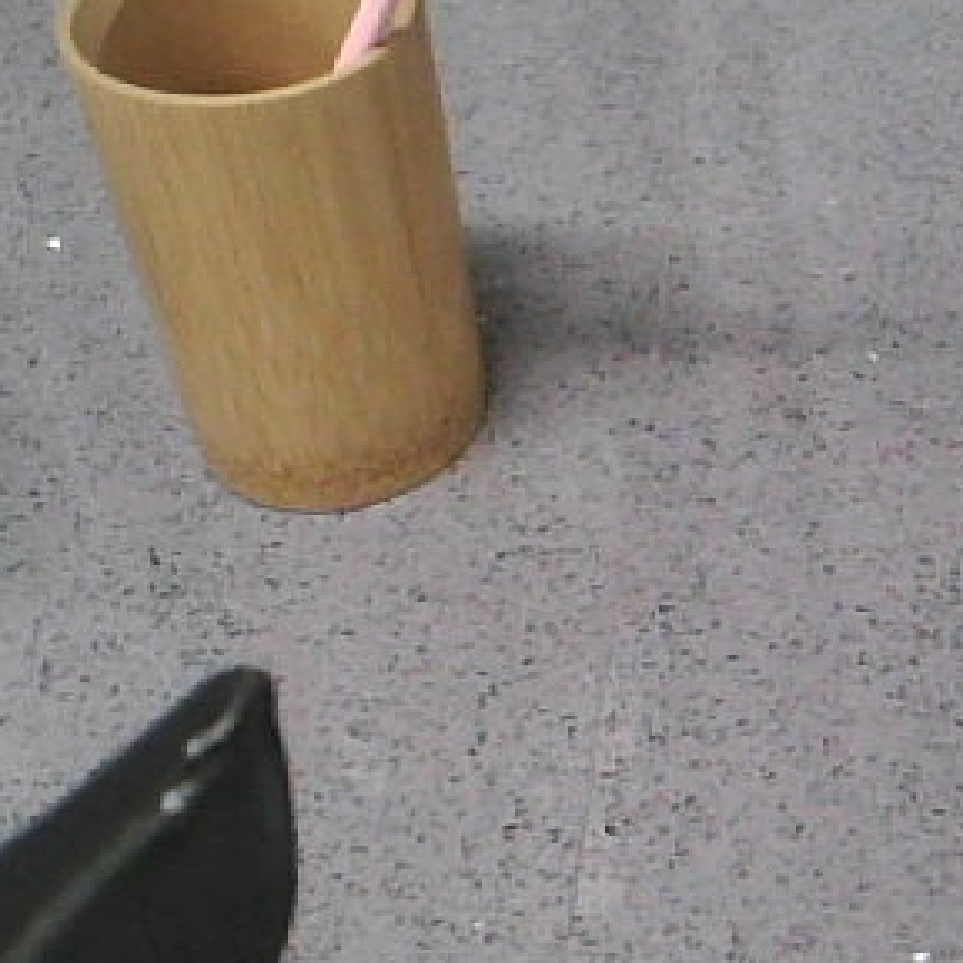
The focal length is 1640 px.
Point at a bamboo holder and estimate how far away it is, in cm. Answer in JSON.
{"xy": [285, 195], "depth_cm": 35.3}
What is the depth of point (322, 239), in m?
0.36
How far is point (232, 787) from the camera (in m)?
0.10
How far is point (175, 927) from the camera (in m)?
0.09
